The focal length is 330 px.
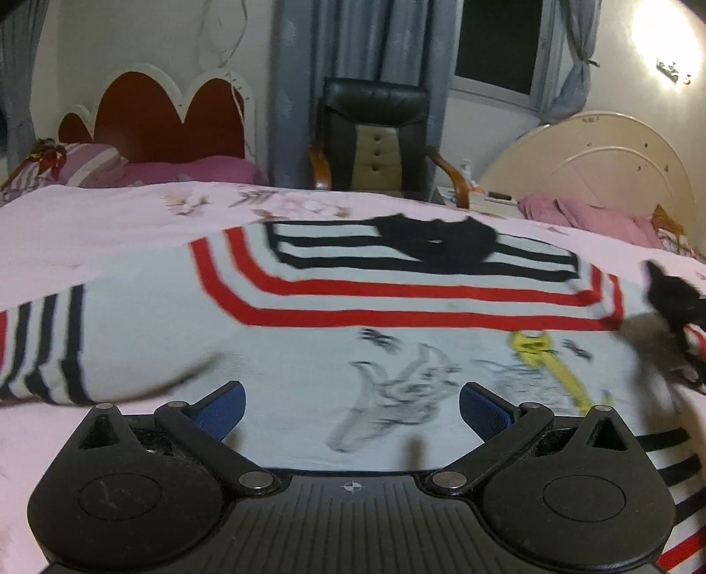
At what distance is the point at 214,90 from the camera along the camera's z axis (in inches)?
47.41

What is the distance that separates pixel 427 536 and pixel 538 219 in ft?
5.372

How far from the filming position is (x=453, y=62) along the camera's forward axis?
3.950 feet

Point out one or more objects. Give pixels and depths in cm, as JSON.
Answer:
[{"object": "red scalloped headboard", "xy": [163, 119], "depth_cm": 125.2}, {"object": "pink bedsheet", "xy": [110, 230], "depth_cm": 32.7}, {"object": "black office chair", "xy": [375, 137], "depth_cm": 119.0}, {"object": "cream round headboard", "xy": [591, 168], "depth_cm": 132.9}, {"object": "small white sweater", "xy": [309, 345], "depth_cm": 23.9}]

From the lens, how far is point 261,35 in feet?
3.550

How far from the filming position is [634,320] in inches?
11.11

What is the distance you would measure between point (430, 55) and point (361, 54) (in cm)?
29.6

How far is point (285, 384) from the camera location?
21.0 centimetres

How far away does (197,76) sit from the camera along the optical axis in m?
1.164

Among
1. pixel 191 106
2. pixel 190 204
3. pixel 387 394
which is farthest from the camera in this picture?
pixel 191 106

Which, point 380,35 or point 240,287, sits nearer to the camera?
point 240,287

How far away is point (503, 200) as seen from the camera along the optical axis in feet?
4.931

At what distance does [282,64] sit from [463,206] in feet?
3.182

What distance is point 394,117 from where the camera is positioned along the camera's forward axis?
3.820 ft

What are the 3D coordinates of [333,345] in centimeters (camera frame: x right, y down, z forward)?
(-1.4, 2.9, 24.0)

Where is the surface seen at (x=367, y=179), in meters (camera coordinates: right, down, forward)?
(0.059, -0.511, 1.264)

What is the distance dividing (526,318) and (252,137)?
4.966 feet

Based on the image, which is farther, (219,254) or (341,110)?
(341,110)
